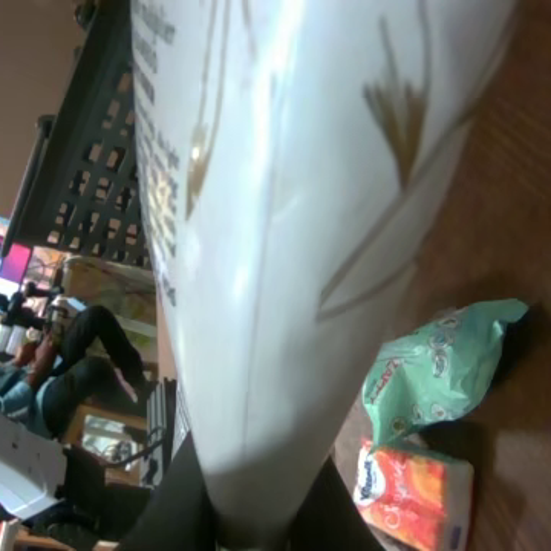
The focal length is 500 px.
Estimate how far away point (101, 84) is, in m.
0.432
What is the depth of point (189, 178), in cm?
6.7
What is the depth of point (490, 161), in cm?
35.5
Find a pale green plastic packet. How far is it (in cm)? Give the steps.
Location: (433, 369)
Edge pixels: (431, 321), (464, 414)
Size in the image = sqrt((464 - 431)^2 + (414 - 321)^2) = 99 px
Real size ≈ 5.4 cm
Depth = focal length * real size / size in the image = 500 * 5.4 / 99 = 27.3 cm
